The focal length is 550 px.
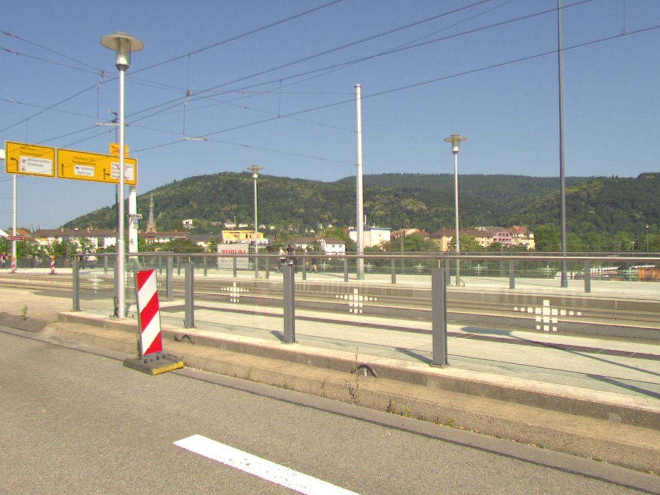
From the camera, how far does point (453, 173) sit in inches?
660

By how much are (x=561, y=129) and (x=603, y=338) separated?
52.1 ft

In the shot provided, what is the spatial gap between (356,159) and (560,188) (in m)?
10.3

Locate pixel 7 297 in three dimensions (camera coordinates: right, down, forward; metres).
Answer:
(-9.19, 1.39, 15.75)

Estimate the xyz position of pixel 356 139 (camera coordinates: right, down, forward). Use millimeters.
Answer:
(1328, -5320, 28067)

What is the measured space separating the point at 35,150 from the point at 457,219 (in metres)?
30.5

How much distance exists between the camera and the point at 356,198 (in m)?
28.0

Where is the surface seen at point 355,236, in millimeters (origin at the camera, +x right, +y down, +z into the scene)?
(1304, -573, 27953)

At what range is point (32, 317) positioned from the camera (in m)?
10.9

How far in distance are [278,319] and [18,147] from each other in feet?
110

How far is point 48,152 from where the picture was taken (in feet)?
120

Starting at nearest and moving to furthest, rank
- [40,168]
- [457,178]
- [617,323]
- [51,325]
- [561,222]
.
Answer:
[617,323]
[51,325]
[457,178]
[561,222]
[40,168]

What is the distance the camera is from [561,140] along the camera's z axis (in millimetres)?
21656

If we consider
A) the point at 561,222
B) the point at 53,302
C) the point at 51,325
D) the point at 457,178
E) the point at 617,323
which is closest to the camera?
the point at 617,323

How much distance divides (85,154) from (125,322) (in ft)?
111

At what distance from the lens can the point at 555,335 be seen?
823cm

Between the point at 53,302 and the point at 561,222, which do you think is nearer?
the point at 53,302

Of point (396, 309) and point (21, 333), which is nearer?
point (21, 333)

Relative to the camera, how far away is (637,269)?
1357 centimetres

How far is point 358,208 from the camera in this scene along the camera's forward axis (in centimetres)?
2796

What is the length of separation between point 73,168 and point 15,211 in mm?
22338

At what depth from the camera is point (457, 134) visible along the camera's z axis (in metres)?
16.9

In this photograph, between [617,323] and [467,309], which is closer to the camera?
[617,323]
